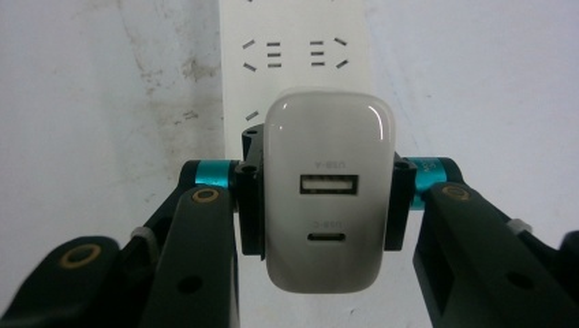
(1) How far should the jaws open to grab the small white charger? Roughly is fine.
Solution: 4 centimeters
(2) Hey, which is nearer the camera, the small white charger or the power strip?
Solution: the small white charger
(3) Now find how far the small white charger seen at <328, 140> is from the power strip seen at <294, 41>. Roughly is fine.
Solution: 11 centimeters
(4) How long is the small white charger in actual size? Roughly is fine.
Solution: 6 centimeters
